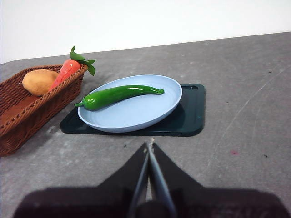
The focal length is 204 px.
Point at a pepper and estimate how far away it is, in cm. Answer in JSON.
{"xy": [119, 95], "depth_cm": 41.8}
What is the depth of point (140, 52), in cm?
70.8
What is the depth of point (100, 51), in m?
0.782
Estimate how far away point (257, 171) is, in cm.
24.3
